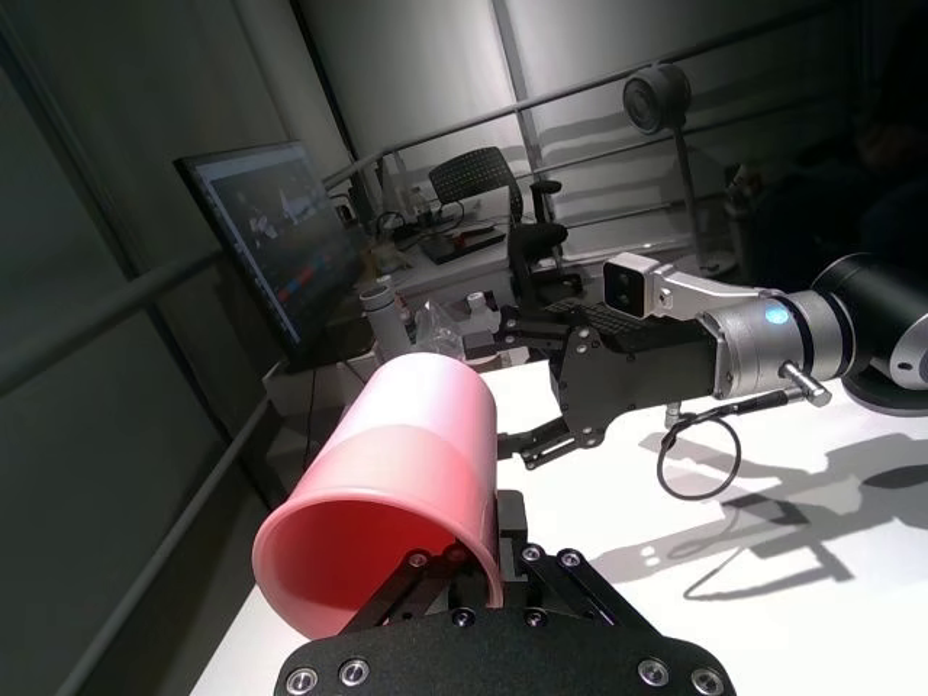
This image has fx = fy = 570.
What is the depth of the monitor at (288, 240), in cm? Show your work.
True span ≈ 35.3 cm
Endpoints: (236, 151), (330, 312)
Apparent span = √((330 - 236)² + (312 - 151)²) = 186 px
Depth = focal length · true span / apparent span = 570 · 35.3 / 186 = 108.2 cm
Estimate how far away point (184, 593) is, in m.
1.151
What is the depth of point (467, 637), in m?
0.108
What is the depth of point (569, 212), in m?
3.328
